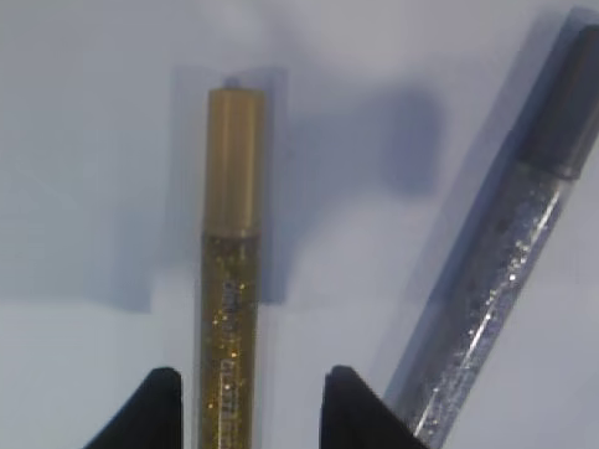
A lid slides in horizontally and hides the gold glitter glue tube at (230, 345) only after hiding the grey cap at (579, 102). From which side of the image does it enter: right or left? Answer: right
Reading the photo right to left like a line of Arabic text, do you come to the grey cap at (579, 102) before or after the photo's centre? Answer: before
